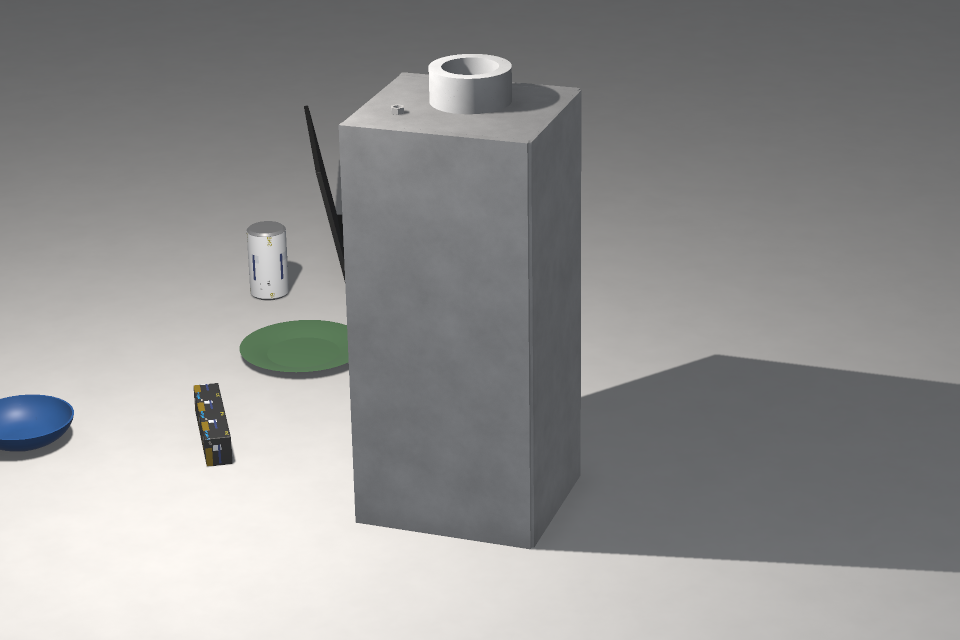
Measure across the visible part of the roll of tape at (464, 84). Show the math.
Real size ≈ 10.7 cm
Edge pixels: (429, 84), (511, 84)
Size in pixels = 511 - 429 = 82 px
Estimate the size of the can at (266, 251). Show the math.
Real size ≈ 13.2 cm
Edge pixels: (265, 221), (269, 299)
Size in pixels = √((269 - 265)² + (299 - 221)²) = 78 px
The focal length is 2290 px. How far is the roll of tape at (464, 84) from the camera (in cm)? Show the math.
Distance from the camera = focal length × real size / size in pixels = 2290 × 10.7 / 82 = 298.8 cm
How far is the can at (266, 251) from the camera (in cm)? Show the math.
Distance from the camera = focal length × real size / size in pixels = 2290 × 13.2 / 78 = 387.5 cm
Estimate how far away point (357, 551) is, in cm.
309.1
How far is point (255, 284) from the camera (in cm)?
388.0
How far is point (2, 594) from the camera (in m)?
3.002
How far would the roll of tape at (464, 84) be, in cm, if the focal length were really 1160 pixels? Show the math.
Distance from the camera = focal length × real size / size in pixels = 1160 × 10.7 / 82 = 151.4 cm
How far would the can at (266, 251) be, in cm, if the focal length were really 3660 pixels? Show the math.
Distance from the camera = focal length × real size / size in pixels = 3660 × 13.2 / 78 = 619.4 cm
